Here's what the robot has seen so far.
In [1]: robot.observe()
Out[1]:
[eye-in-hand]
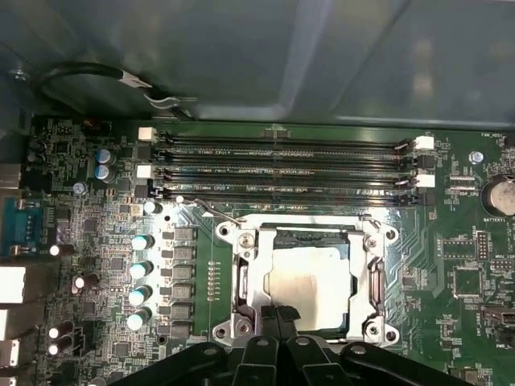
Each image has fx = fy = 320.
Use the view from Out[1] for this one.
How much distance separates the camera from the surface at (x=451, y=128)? 0.188 meters.
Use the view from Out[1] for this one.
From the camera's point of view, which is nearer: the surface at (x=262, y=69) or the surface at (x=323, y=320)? The surface at (x=262, y=69).
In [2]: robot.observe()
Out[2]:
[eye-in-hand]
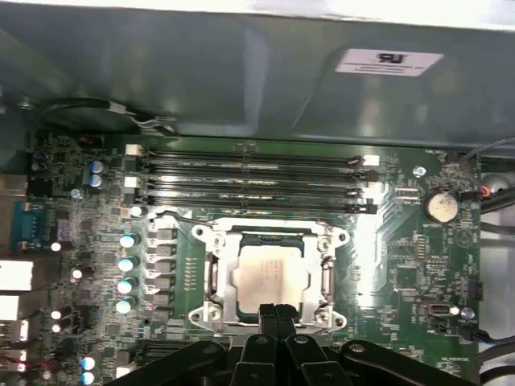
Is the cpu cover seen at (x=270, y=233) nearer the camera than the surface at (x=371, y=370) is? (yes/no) no
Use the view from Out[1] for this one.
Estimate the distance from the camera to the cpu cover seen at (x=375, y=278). It's 0.173 meters away.
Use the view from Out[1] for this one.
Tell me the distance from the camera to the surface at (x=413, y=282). About 0.179 meters.
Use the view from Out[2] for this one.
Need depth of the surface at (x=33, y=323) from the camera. About 0.195 meters.
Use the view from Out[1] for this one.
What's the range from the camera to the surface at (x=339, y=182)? 0.182 meters, roughly.
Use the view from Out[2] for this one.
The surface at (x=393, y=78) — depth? Its depth is about 0.118 meters.
